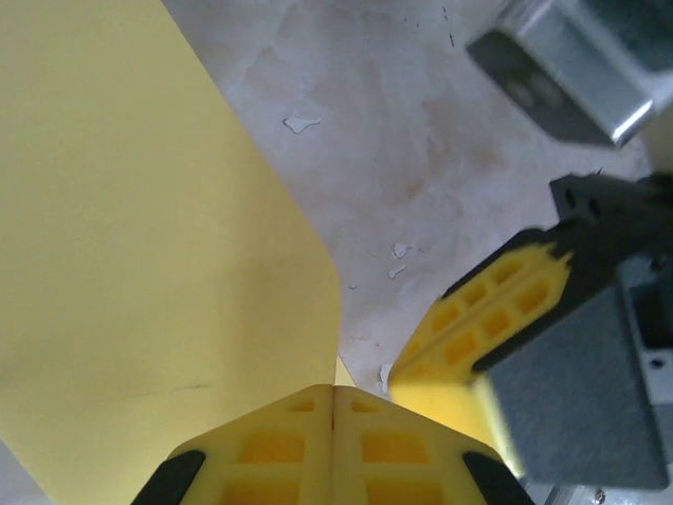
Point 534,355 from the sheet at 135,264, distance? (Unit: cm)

11.6

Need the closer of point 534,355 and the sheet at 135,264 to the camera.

point 534,355

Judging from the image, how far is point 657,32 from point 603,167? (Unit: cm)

27.4

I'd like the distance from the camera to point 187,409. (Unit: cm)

13.6

